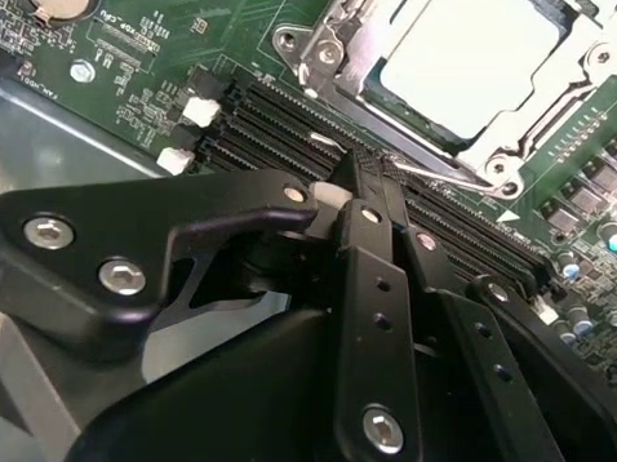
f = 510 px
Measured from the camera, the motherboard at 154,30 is 16.1 centimetres away.
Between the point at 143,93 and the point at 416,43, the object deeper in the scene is the point at 143,93.
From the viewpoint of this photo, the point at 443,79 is 15.4 centimetres away.
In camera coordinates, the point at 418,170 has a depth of 18.1 centimetres.
